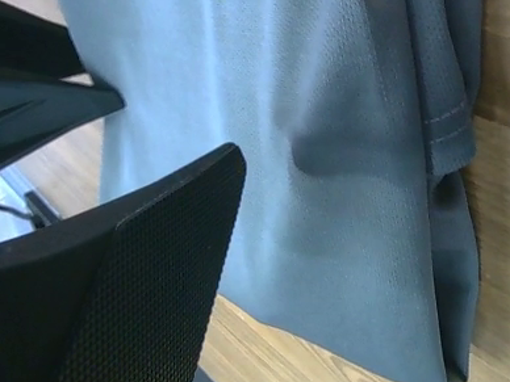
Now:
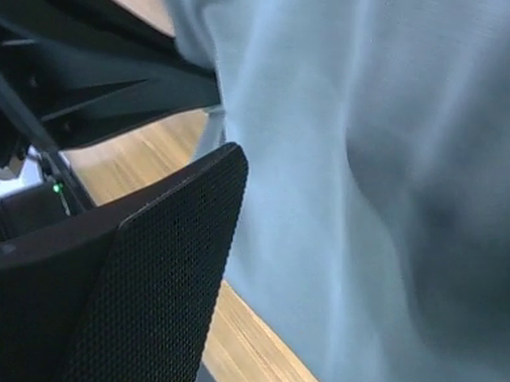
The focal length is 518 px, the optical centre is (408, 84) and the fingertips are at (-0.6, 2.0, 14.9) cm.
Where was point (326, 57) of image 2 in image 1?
[194, 29]
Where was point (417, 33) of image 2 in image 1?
out of view
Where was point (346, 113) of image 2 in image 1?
[212, 70]
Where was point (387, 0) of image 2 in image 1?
out of view
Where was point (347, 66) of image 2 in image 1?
[208, 31]
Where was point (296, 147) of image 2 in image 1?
[186, 118]
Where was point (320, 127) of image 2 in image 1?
[197, 93]
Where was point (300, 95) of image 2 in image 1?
[182, 68]
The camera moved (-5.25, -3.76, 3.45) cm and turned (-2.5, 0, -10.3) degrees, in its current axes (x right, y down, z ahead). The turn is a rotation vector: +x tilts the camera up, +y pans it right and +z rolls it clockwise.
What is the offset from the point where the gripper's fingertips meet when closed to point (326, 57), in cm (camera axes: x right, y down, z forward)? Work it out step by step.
Same point in image 1: (194, 29)
Lens distortion: small
Corrected for the turn = (194, 29) rotated by (2.5, 0, 10.3) degrees = (208, -32)
Shift in x = 208 − 326 = -118 px
Pixels from centre = 208 − 408 = -200 px
Depth = (focal length × move right − pixels from centre × move ahead) ÷ shift = (518 × (-5.25) − (-200) × 3.45) ÷ (-118) = (-2719.5 − (-690)) ÷ (-118) = -2029.5 ÷ (-118) = 17.2 cm
Right of the camera = (x − centre x) × depth ÷ focal length = (326 − 408) × 17.2 ÷ 518 = -2.7 cm
Down from the camera = (y − centre y) × depth ÷ focal length = (57 − 84) × 17.2 ÷ 518 = -0.9 cm
From the fingertips = (right, down, depth) − fingertips = (-2.7, -0.9, 17.2) − (-0.6, 2.0, 14.9) = (-2.1, -2.9, 2.3) cm
Between the fingers? no
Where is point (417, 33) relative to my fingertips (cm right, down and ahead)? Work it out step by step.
Same point in image 1: out of view, so can't triangulate
Estimated depth ≈ 13.6 cm
Right of the camera = (x − centre x) × depth ÷ focal length = (417 − 408) × 13.6 ÷ 518 = 0.2 cm
Down from the camera = (y − centre y) × depth ÷ focal length = (33 − 84) × 13.6 ÷ 518 = -1.3 cm
From the fingertips = (right, down, depth) − fingertips = (0.2, -1.3, 13.6) − (-0.6, 2.0, 14.9) = (0.8, -3.3, -1.3) cm
Between the fingers? no
